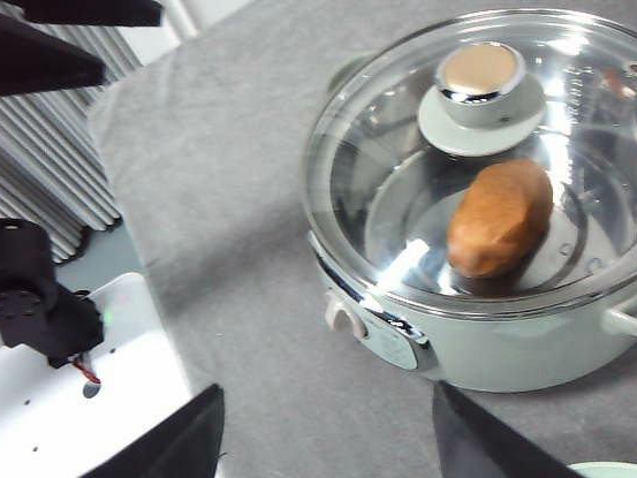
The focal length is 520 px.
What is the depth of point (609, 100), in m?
0.336
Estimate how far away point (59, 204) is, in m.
1.538
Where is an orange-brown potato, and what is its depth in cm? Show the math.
Location: (499, 221)
Edges: (469, 277), (534, 163)
Size in the image = √((534 − 469)² + (277 − 163)²) = 131 px
Actual size ≈ 8.8 cm
Distance = focal length × actual size / size in the image = 520 × 8.8 / 131 = 34.9 cm
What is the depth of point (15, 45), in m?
0.174
